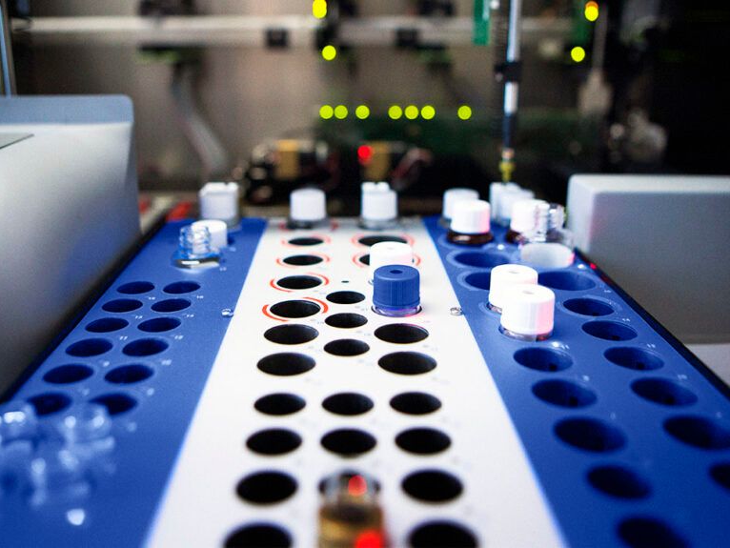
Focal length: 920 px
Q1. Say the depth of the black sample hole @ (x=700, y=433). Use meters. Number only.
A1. 0.225

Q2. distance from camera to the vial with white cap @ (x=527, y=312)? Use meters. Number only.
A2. 0.257

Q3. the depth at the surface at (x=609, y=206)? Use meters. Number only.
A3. 0.333

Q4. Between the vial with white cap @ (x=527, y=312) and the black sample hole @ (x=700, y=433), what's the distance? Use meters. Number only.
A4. 0.056

